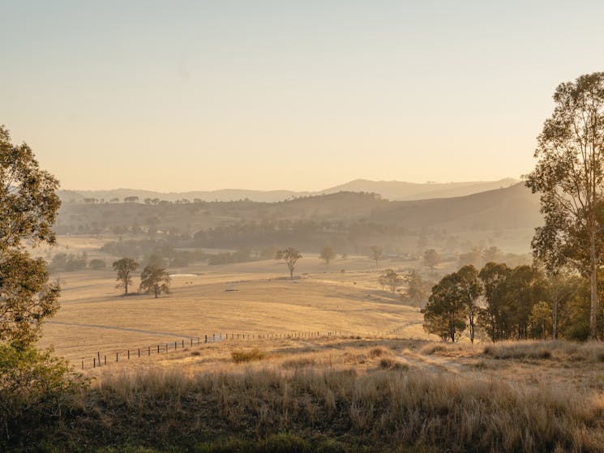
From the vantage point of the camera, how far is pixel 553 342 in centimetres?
2920

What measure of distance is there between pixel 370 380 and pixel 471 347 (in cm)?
1882

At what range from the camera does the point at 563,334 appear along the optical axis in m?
48.1

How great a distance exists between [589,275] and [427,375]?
25.0 meters

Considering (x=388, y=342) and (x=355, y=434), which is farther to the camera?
(x=388, y=342)

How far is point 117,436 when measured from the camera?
1247 centimetres

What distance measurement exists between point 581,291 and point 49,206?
43531mm

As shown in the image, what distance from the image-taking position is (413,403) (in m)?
13.3

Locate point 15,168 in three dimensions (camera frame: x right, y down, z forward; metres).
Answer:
(-12.78, -2.57, 21.31)

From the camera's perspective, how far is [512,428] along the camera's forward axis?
11.3 metres

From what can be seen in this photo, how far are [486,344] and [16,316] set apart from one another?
89.9ft

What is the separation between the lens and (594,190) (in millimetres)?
31750

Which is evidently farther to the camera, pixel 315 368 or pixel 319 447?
pixel 315 368

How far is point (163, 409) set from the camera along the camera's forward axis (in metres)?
13.7

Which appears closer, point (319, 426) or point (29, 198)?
point (319, 426)

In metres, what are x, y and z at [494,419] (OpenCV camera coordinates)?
(4.73, 4.75, 11.76)

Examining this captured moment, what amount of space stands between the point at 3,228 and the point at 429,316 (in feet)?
163

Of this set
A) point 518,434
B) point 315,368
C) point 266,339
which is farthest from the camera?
point 266,339

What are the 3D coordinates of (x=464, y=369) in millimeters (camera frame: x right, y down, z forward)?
(7649, 6735, 22406)

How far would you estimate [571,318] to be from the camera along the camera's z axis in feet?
142

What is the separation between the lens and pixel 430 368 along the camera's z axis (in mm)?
23438

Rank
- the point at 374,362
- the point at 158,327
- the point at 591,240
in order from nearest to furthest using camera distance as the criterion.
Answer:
the point at 374,362 < the point at 591,240 < the point at 158,327

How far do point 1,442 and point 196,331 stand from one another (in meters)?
61.5
